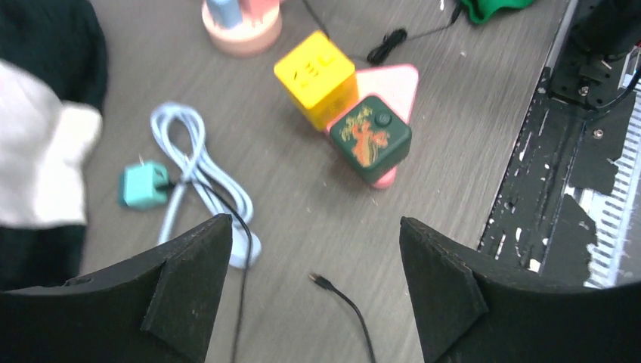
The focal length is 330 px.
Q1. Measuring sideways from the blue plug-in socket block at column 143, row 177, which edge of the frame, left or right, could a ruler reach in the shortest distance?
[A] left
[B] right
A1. [A] left

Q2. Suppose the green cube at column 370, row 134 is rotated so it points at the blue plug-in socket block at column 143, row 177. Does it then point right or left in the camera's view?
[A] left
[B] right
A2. [A] left

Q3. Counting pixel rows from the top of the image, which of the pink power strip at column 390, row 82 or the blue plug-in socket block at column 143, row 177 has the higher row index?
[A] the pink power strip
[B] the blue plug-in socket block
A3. [B] the blue plug-in socket block

